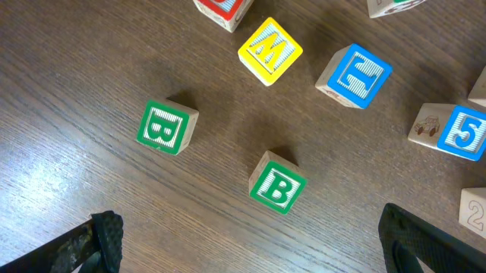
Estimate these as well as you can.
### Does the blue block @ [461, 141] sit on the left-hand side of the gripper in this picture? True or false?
false

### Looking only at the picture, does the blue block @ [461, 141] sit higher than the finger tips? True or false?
true

